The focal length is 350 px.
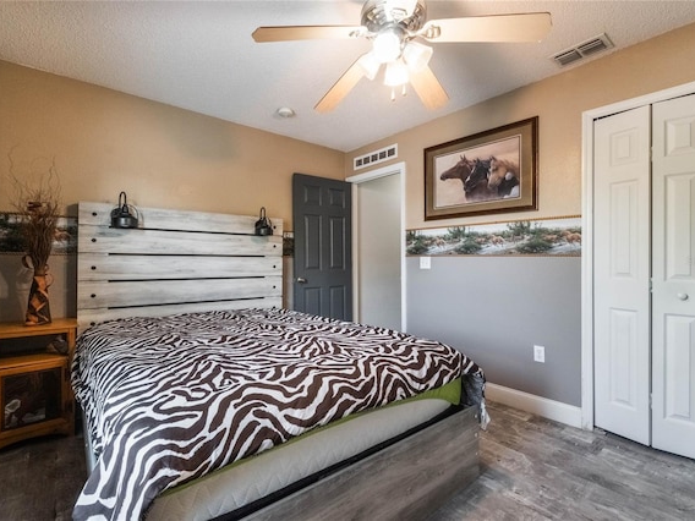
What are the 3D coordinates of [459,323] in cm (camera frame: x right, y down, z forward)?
(100, 56, 316)

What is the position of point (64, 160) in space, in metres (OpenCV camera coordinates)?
(-2.08, -0.73, 2.52)

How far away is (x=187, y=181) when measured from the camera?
3.09 m

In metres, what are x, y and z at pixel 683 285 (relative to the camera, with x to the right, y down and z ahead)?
(1.95, 0.15, 2.09)

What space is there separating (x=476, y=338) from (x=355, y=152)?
2471mm

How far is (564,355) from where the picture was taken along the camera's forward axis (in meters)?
2.55

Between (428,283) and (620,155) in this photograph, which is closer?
(620,155)

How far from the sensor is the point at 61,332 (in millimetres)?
2197

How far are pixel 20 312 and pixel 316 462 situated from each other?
7.93 ft

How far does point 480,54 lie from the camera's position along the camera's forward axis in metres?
2.30

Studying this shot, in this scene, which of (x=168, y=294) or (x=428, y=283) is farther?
(x=428, y=283)

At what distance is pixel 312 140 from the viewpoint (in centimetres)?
386

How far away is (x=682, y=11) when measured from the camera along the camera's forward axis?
1.94 m

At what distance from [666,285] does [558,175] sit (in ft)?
3.13

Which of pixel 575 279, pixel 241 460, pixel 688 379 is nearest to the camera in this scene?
pixel 241 460

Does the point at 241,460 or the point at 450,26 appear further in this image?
the point at 450,26

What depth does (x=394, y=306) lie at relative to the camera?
15.3 feet

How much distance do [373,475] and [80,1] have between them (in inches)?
105

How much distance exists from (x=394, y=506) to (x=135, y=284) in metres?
2.38

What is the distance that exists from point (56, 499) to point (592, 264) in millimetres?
3341

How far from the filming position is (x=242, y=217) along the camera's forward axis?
10.8 ft

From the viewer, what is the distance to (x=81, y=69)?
2411 millimetres

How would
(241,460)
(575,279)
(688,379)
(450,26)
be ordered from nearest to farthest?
(241,460), (450,26), (688,379), (575,279)
